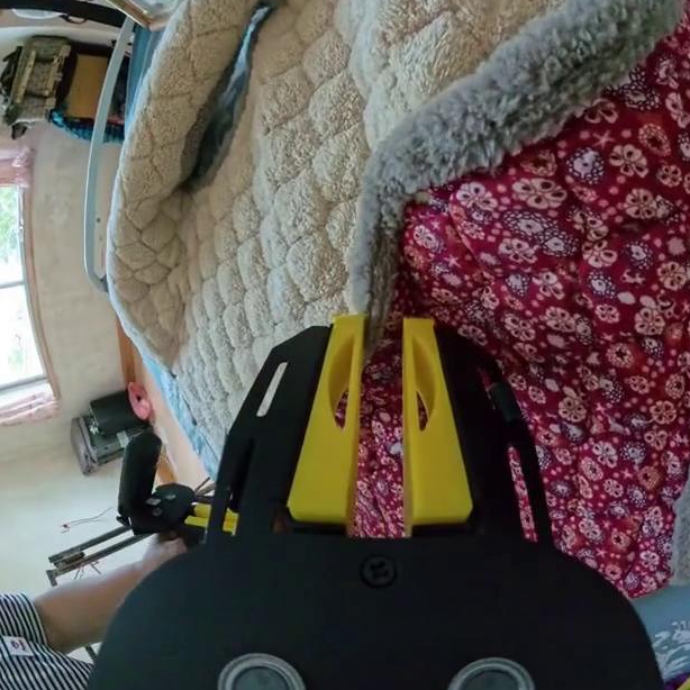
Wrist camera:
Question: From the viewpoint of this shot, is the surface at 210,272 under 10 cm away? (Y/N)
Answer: N

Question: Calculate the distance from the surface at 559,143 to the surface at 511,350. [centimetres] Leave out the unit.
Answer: 9.0

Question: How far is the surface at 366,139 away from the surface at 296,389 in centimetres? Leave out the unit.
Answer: 15.1

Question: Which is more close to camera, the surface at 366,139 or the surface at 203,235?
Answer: surface at 366,139

